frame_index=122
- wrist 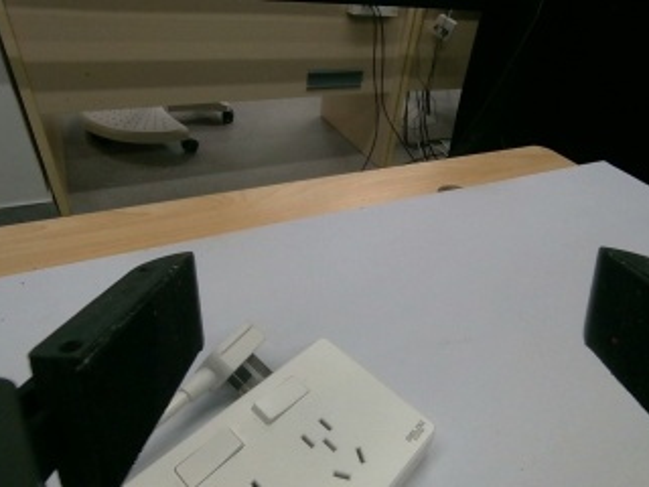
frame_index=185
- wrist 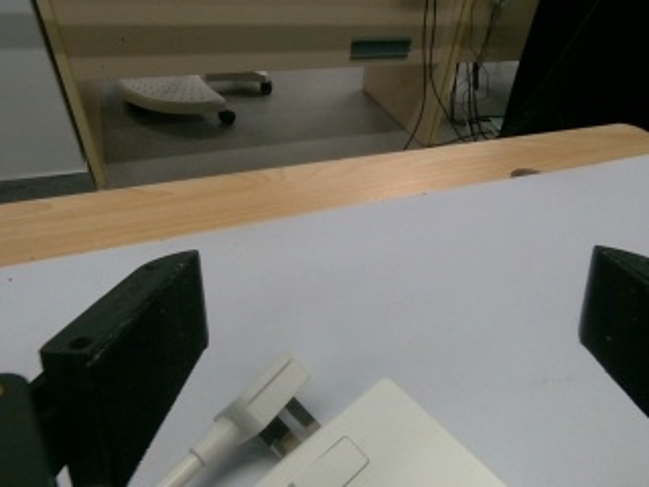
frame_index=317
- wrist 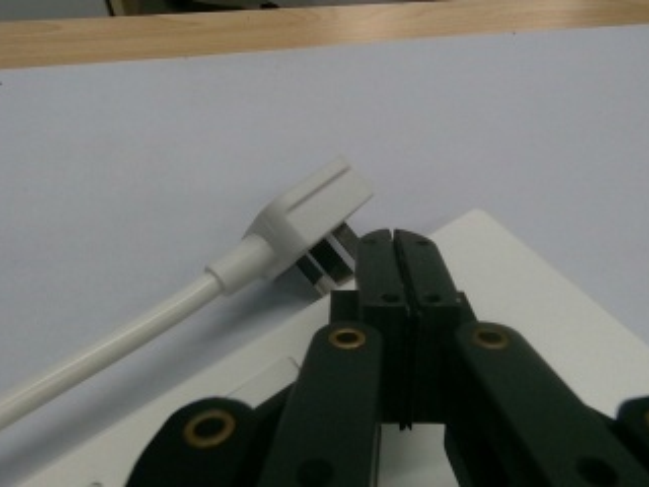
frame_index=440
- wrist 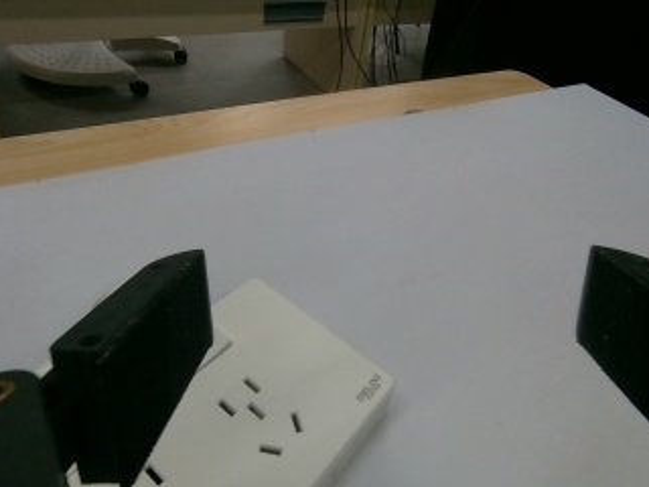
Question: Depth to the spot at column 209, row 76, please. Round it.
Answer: 182 cm

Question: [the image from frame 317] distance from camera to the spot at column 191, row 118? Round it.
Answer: 20 cm

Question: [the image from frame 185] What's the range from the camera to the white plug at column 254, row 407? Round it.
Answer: 17 cm

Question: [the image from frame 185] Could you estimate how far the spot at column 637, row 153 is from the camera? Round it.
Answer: 49 cm

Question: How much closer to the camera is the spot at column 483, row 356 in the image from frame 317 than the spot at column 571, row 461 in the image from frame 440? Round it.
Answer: 12 cm

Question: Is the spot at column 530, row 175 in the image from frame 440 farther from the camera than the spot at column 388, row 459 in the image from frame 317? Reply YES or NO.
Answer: YES

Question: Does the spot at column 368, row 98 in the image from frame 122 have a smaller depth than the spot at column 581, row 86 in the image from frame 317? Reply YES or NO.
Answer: NO

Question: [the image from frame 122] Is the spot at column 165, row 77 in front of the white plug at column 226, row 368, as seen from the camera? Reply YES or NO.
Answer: NO

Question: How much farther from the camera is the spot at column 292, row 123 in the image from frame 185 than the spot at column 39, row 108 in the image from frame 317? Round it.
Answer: 157 cm

